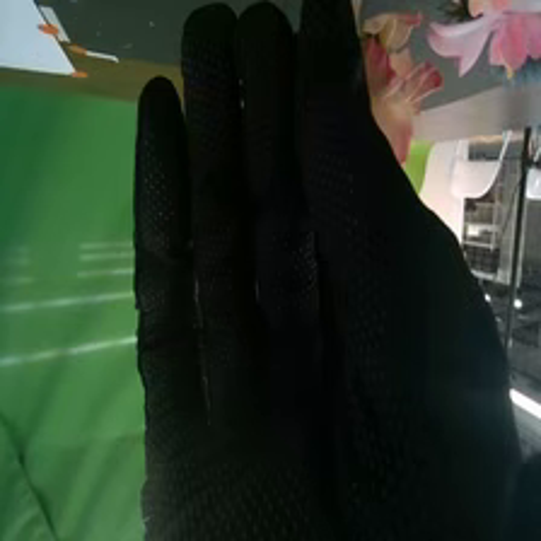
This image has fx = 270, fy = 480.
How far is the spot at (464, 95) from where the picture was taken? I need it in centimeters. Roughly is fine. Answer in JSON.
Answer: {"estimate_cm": 31}
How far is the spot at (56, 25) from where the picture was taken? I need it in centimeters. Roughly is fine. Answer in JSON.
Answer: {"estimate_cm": 20}
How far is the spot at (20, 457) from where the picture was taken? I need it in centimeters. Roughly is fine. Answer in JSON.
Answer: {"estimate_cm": 99}
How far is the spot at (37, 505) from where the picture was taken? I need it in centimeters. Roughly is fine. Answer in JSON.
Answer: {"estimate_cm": 104}
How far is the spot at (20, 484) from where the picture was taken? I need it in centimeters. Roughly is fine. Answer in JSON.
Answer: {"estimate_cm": 100}
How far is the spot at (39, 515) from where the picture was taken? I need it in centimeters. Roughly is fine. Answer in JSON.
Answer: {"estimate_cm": 105}
